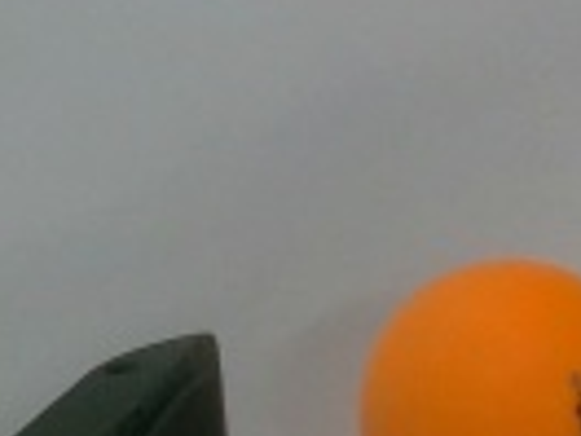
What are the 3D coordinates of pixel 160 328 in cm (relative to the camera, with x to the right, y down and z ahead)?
(-2.0, 1.8, 16.0)

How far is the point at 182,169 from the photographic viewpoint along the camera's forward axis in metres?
0.180

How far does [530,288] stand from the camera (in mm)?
114

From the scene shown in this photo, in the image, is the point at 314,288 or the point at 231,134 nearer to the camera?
the point at 314,288

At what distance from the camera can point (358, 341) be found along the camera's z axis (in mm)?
155

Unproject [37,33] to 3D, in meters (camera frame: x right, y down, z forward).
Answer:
(-0.047, -0.035, 0.204)

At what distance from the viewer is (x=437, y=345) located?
0.112 metres

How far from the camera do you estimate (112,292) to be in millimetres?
165

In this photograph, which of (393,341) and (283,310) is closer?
(393,341)

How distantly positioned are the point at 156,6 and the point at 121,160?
0.131 ft

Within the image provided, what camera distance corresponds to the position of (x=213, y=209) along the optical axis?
0.174 metres

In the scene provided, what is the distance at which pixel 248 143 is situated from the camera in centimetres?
18.3

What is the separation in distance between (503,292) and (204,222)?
0.235 ft

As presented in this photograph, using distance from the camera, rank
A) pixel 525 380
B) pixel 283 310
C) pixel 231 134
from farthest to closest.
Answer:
pixel 231 134, pixel 283 310, pixel 525 380

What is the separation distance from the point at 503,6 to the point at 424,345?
0.110 metres

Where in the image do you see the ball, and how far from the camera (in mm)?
(517, 407), 106 mm

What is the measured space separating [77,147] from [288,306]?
51 mm

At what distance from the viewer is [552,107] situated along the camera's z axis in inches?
7.21
